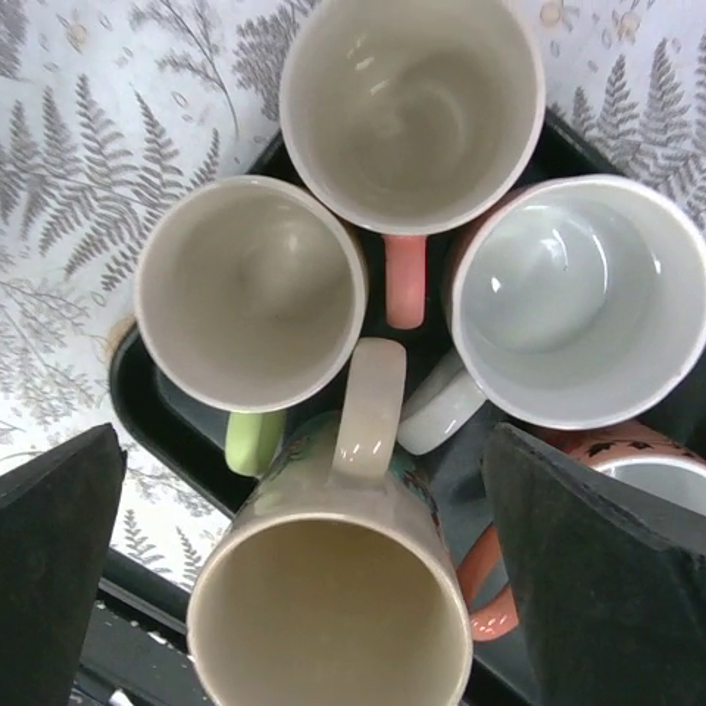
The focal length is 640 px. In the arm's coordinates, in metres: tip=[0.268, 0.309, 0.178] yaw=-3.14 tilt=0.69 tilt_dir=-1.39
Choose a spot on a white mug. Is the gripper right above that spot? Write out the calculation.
White mug: pixel (581, 294)
Spot straight below the gripper: (334, 371)
Error right in the picture ~ 0.105 m
Error up in the picture ~ 0.018 m
Picture right, in the arm's axes = (cos(yaw), sin(yaw)) = (cos(-3.14), sin(-3.14)) = (-1.000, -0.002)
Picture up, in the arm's axes = (-sin(yaw), cos(yaw)) = (0.002, -1.000)
Move = error right * picture right + error up * picture up = 0.105 * (-1.000, -0.002) + 0.018 * (0.002, -1.000) = (-0.105, -0.018) m
New position = tip + move = (0.268, 0.309) + (-0.105, -0.018) = (0.163, 0.291) m
Distance to move = sqrt((-0.105)**2 + (-0.018)**2) = 0.107 m
Lined up (within 0.02 m)? 0.107 >= 0.02, so no
